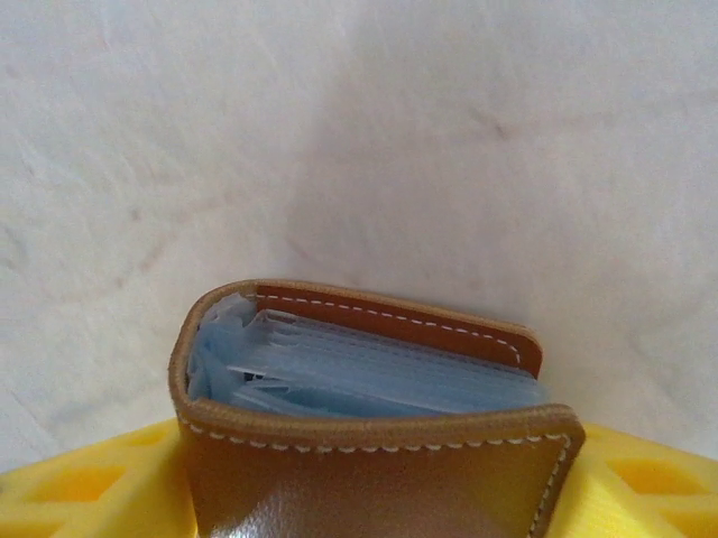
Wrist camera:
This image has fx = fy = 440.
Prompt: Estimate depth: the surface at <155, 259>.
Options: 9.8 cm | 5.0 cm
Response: 9.8 cm

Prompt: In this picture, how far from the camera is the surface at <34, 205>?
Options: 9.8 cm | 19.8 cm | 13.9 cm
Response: 9.8 cm

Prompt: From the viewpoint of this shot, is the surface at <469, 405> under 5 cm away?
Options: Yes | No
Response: No

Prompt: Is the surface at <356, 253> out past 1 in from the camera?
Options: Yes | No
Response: Yes

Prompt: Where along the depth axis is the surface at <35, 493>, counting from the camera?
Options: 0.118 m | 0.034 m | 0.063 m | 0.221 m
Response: 0.063 m

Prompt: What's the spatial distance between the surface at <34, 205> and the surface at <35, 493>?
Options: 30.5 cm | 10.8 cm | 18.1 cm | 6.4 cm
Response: 6.4 cm

